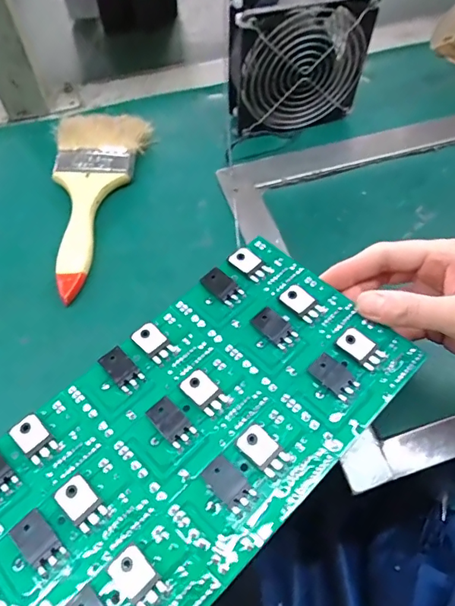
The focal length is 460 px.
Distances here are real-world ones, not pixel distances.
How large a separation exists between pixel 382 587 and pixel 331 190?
1.139 feet

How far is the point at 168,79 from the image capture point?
0.509 metres

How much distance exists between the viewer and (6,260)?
1.265 ft

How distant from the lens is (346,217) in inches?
16.55

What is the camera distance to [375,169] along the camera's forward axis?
1.433ft

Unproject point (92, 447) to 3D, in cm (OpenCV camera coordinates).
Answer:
(-7.0, 7.6, 24.4)

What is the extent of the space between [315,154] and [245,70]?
4.03 inches

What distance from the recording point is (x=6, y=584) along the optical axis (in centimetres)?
20.6

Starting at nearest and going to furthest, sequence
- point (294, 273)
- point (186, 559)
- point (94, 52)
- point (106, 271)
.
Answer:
point (186, 559) → point (294, 273) → point (106, 271) → point (94, 52)

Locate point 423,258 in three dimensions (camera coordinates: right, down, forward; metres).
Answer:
(0.114, -0.026, 0.270)

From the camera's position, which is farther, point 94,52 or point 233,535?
point 94,52

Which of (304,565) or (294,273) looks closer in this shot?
(294,273)

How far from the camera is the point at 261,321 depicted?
276 mm

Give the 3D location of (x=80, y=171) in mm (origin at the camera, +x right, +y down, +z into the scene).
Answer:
(-133, -119, 420)

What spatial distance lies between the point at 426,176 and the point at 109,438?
370 millimetres

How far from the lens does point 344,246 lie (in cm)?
40.6

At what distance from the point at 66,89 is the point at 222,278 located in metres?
0.337

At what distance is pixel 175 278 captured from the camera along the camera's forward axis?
0.382 metres

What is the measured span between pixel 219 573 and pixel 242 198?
301mm

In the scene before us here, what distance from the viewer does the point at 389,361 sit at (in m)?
0.259

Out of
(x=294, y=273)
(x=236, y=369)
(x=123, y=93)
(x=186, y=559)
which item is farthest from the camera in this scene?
(x=123, y=93)

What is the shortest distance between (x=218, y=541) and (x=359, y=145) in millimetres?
376
